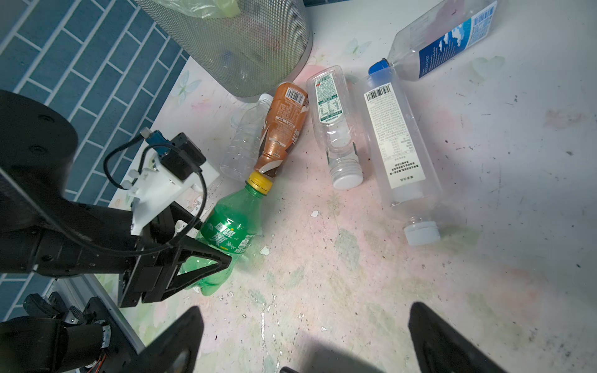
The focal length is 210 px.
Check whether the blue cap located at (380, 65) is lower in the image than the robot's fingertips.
no
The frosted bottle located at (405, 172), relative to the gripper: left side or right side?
right
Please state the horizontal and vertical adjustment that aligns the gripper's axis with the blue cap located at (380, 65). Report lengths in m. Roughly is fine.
right by 0.11, up by 0.11
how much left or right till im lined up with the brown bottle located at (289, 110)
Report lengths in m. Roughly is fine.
left by 0.02
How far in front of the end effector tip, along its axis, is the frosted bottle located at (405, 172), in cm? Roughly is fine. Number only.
14
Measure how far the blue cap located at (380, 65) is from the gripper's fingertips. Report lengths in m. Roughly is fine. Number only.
0.31
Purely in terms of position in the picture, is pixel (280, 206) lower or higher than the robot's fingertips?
higher
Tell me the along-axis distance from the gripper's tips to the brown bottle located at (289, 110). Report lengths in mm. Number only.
275
